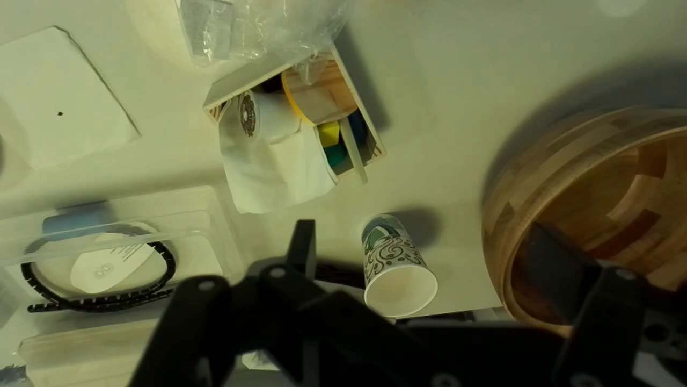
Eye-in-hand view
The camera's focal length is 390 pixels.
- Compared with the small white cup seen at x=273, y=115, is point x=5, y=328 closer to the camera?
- no
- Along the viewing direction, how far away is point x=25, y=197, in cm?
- It's 45.3 centimetres away.
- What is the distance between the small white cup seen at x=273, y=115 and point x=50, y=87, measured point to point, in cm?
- That's roughly 22.5 centimetres.
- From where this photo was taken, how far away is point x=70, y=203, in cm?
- Approximately 46.6 centimetres.
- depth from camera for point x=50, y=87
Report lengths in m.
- Roughly 0.387 metres from the viewpoint.
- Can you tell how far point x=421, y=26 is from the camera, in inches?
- Around 15.6 inches.
